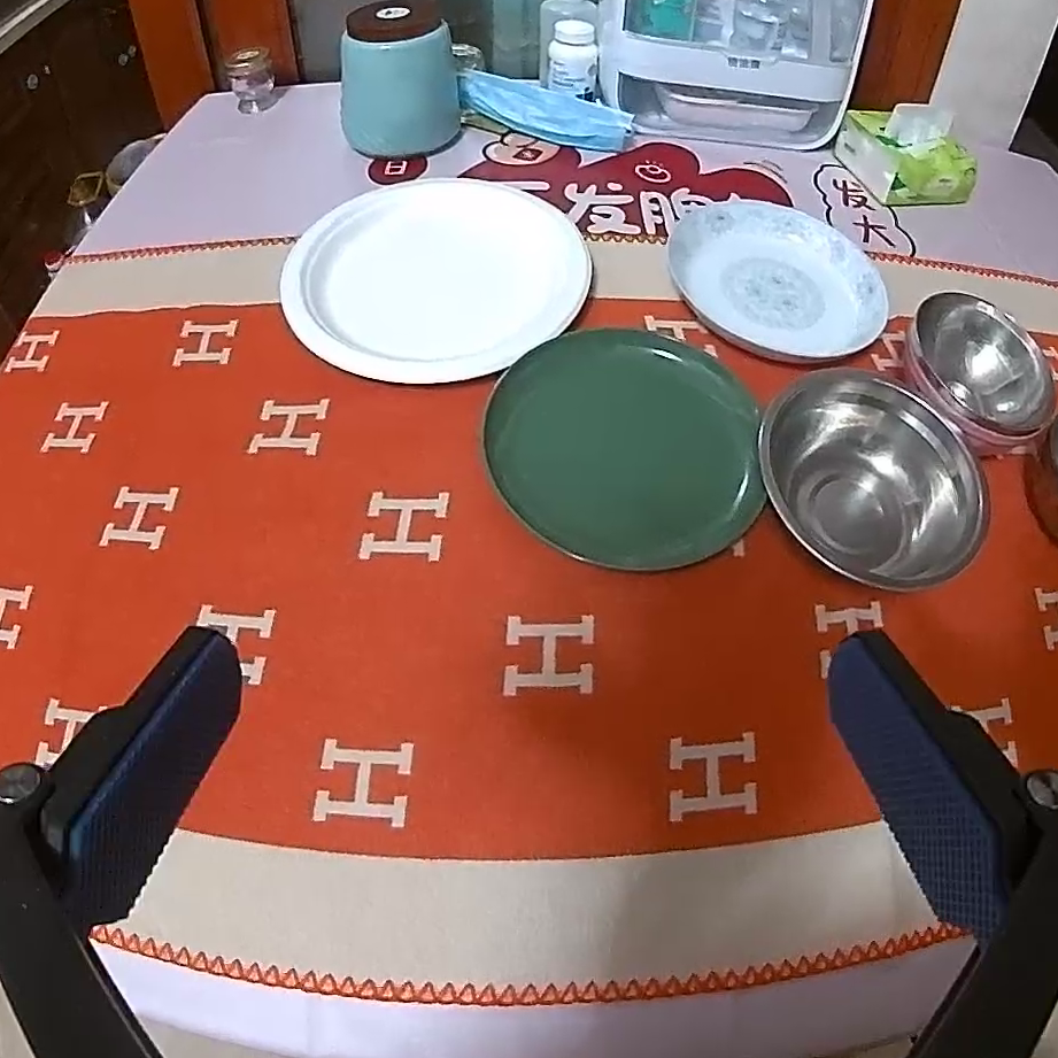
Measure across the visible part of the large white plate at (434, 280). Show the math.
Physical span ≈ 23.2 cm
Opposite edges: (280, 289), (593, 274)
Span in pixels = sqrt((593 - 280)^2 + (289 - 274)^2) = 313 px
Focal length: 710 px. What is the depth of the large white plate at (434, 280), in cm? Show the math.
Distance from the camera = focal length * physical span / span in pixels = 710 * 23.2 / 313 = 52.6 cm
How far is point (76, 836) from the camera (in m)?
0.061
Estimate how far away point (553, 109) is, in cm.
63.1
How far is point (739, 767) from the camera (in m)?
0.320
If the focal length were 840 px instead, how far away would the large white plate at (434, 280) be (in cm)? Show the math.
Distance from the camera = focal length * physical span / span in pixels = 840 * 23.2 / 313 = 62.3 cm
